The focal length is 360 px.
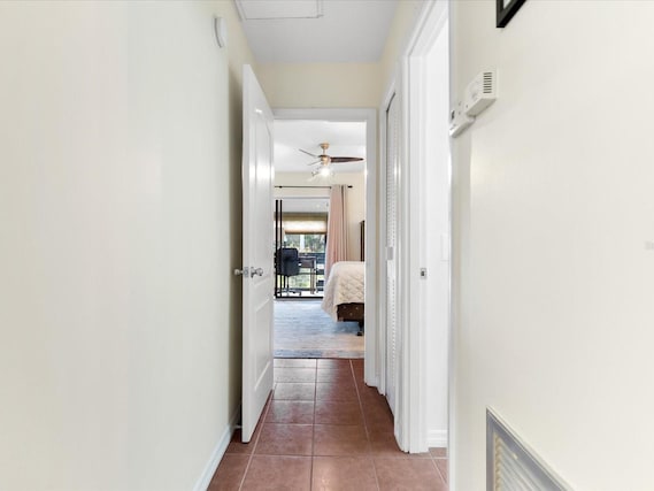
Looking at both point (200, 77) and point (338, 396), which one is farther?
point (338, 396)

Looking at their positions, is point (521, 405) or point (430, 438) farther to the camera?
point (430, 438)

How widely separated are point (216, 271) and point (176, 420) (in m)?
0.69

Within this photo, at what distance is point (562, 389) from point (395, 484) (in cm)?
127

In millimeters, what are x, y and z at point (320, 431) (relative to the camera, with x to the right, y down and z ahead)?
(-41, 1073, 2086)

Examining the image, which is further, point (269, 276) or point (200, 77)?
point (269, 276)

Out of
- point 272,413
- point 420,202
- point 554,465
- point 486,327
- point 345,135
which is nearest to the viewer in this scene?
point 554,465

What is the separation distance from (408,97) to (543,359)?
152 cm

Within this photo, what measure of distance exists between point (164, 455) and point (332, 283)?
3.46m

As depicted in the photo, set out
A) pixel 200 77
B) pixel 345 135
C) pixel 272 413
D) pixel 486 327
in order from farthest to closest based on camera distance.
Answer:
pixel 345 135 → pixel 272 413 → pixel 200 77 → pixel 486 327

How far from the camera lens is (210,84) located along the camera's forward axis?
170 centimetres

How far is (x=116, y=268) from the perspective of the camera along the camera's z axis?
0.92 m

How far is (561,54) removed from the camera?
70 cm

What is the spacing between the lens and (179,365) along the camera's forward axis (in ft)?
4.39

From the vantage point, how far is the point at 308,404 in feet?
8.02

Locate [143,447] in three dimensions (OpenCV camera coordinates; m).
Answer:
(-0.55, 0.60, 1.07)

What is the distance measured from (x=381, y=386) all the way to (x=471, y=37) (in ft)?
7.46

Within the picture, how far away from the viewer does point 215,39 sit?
176cm

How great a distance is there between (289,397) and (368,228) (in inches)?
53.8

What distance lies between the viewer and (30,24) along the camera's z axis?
643 mm

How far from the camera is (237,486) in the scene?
5.31 feet

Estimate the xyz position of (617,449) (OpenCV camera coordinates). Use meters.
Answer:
(0.46, 0.32, 0.58)

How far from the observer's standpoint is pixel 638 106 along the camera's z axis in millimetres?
540
